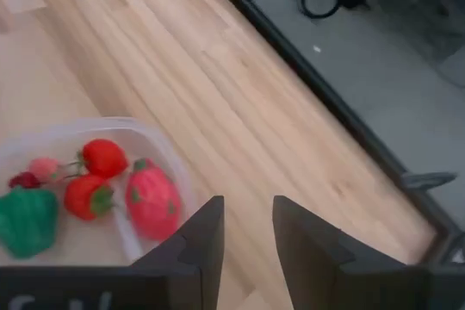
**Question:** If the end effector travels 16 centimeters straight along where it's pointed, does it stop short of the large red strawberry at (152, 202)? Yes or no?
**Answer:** no

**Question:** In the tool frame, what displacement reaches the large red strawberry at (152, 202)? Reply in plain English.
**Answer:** The fingertips will meet the large red strawberry at (152, 202) after a gripper-frame move of 7.5 centimeters left, 6.7 centimeters down and 11.8 centimeters forward.

